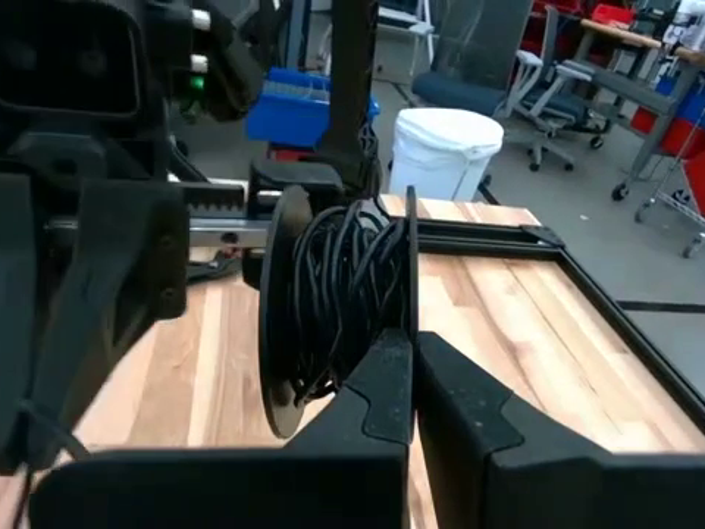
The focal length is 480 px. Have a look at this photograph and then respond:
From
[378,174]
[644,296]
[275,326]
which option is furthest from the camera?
[644,296]

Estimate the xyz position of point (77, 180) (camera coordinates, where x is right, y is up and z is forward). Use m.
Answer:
(-0.083, 0.026, 0.146)

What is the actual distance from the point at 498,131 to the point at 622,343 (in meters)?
1.456

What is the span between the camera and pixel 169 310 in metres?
0.165

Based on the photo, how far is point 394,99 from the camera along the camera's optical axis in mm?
4165

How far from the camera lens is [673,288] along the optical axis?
240.0 cm

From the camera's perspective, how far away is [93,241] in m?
0.137

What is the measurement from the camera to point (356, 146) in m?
0.612

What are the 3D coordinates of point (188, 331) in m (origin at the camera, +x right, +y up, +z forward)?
(-0.170, -0.070, 0.499)

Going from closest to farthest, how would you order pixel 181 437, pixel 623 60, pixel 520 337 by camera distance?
1. pixel 181 437
2. pixel 520 337
3. pixel 623 60

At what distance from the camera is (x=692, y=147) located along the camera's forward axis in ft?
9.485

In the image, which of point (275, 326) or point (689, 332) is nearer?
point (275, 326)

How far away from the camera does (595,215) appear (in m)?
3.001

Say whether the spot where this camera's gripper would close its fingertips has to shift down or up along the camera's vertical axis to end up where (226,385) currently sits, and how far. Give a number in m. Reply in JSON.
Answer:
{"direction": "down", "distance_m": 0.095}

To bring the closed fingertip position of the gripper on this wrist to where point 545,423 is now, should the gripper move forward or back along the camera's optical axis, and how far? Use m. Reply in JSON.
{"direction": "back", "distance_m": 0.045}

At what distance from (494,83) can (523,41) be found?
832 mm

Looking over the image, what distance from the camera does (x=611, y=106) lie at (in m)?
3.757

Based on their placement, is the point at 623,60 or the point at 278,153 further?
the point at 623,60

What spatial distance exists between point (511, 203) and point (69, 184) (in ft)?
9.813

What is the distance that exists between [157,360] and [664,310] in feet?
7.977

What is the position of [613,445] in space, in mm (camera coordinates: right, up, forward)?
(265, -184, 470)

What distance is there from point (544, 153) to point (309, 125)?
8.426ft

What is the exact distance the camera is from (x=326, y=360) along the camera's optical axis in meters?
0.119

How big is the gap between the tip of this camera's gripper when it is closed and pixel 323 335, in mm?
24

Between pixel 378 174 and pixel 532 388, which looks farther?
pixel 378 174

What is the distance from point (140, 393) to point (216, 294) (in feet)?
0.502

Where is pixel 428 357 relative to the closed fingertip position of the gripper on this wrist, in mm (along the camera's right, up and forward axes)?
(0, 2, -21)
